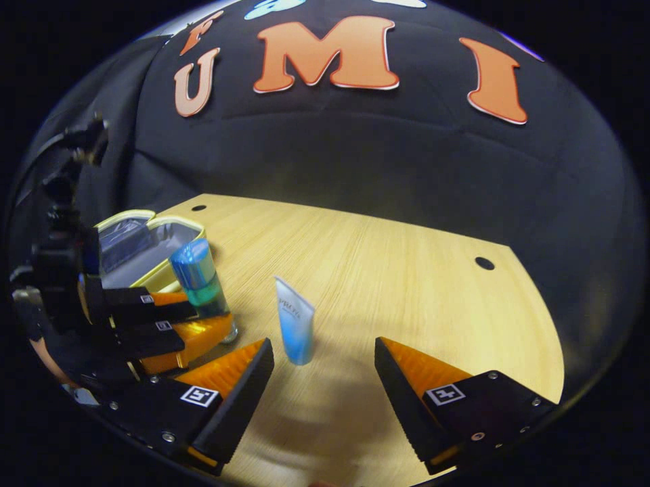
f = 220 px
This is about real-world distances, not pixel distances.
**How far off is pixel <428, 317> from pixel <278, 174>? Answer in a sentence.**
The distance is about 540 mm.

**In terms of depth, which comes first from the camera: pixel <244, 282> or pixel <185, 344>? Tell me briefly.**
Closer: pixel <185, 344>

**More than 430 mm between the camera and pixel <428, 317>?**
No.

**What's the z-distance of pixel <347, 293> from the camera? Answer in a sentence.**
The camera is 333 mm from pixel <347, 293>.

**Okay, pixel <278, 174> versus pixel <400, 164>: which one's closer to the camera? Tell me briefly.**
Should be pixel <400, 164>.

